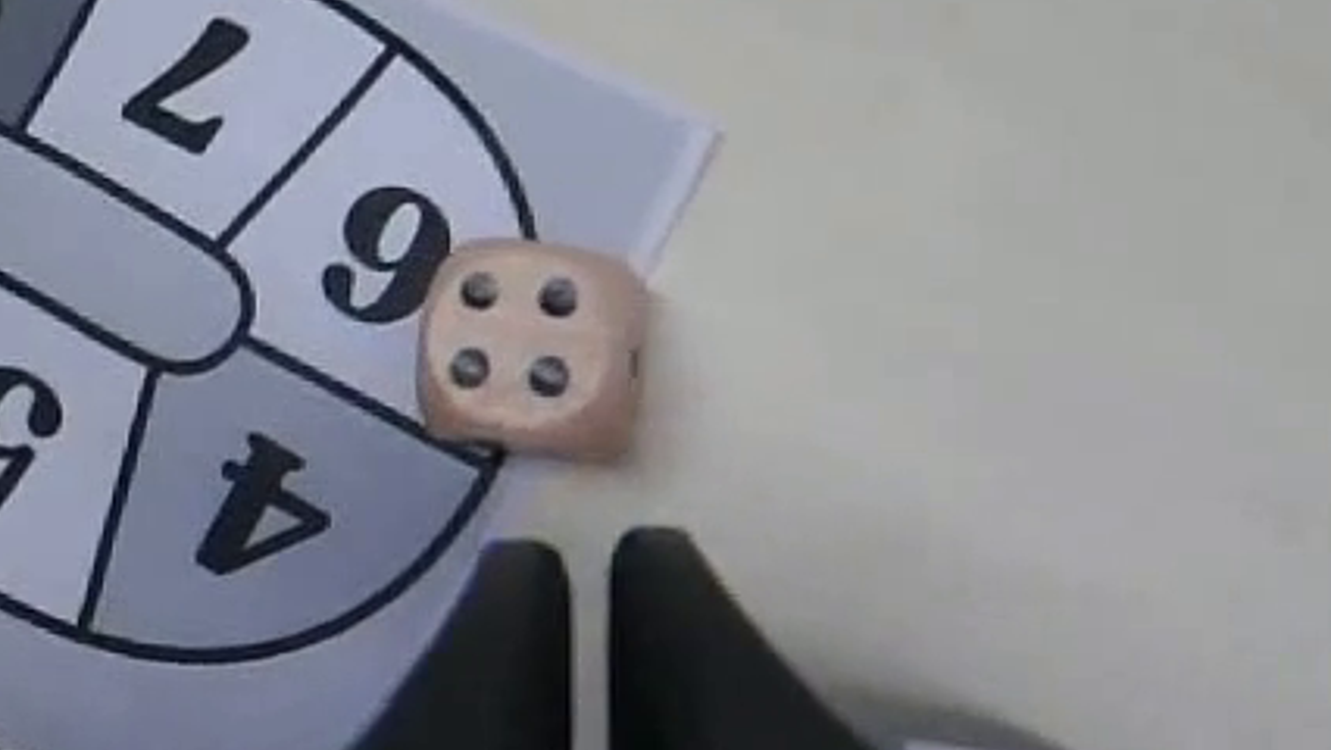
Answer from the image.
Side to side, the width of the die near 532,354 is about 3 centimeters.
